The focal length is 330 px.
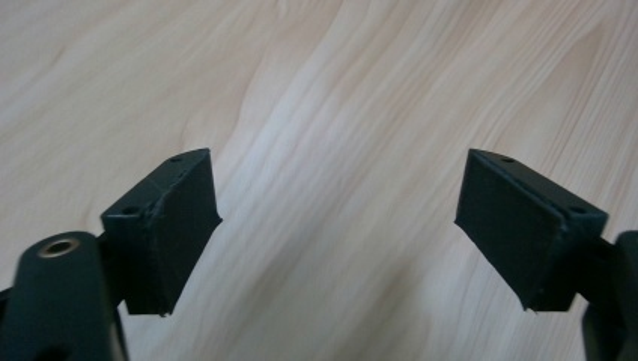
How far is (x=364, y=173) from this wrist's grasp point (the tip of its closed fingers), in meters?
0.04

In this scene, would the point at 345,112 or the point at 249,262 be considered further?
the point at 345,112

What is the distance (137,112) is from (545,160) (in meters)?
0.20

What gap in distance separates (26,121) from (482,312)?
0.737 ft

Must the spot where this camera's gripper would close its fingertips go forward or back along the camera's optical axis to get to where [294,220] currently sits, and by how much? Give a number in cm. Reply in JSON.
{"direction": "forward", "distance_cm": 2.5}

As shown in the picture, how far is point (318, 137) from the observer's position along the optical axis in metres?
0.16

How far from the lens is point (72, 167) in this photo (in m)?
0.15

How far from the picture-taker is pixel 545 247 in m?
0.06

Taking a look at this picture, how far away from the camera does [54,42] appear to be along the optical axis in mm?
187

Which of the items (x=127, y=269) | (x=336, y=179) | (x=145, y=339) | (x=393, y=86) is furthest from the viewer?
(x=393, y=86)

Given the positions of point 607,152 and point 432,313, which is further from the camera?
point 607,152

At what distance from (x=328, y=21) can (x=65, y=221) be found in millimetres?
171

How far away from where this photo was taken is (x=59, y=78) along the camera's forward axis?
174 millimetres

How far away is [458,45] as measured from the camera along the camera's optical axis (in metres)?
0.19

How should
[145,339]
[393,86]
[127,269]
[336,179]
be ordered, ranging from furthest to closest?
[393,86] > [336,179] > [145,339] > [127,269]

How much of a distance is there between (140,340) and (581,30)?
275mm

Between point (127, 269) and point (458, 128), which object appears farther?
point (458, 128)

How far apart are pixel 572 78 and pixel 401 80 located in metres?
0.09

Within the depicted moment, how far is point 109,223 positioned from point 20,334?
22 millimetres

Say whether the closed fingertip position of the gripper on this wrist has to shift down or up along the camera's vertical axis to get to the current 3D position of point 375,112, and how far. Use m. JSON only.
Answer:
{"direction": "up", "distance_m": 0.041}

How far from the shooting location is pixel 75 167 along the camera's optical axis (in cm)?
14.9

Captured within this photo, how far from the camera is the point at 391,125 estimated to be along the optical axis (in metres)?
0.16

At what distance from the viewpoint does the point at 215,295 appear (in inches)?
4.87

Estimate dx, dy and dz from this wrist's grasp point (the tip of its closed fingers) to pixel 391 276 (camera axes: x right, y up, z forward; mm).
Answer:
(18, -31, 14)

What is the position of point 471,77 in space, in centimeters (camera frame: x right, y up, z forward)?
(8.3, 5.5, 17.5)

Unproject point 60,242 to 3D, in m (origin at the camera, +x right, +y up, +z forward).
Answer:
(-0.051, -0.013, 0.064)

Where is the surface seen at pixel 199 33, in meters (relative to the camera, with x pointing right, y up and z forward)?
(-0.069, 0.086, 0.190)
